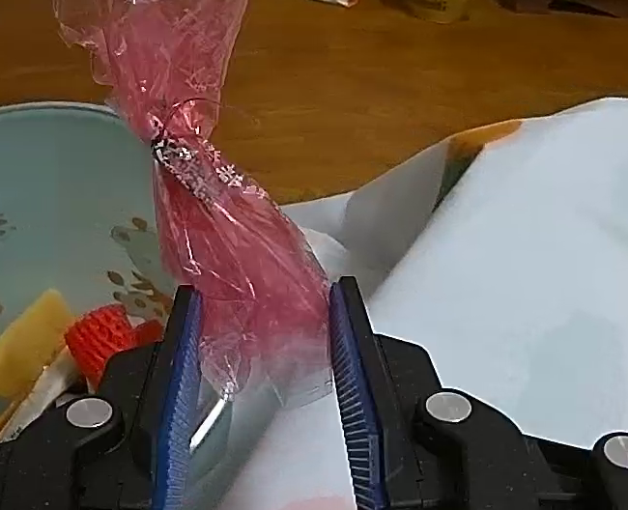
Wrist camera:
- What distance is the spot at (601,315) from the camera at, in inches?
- Around 8.4 in.
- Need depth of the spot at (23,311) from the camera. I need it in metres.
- Around 0.363 m.
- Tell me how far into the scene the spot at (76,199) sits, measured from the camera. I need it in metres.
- Around 0.323 m.
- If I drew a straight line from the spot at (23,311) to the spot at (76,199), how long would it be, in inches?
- Around 3.9 in.
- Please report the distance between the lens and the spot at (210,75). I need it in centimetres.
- Around 12.2 cm.
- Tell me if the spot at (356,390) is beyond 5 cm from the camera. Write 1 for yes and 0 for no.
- 1
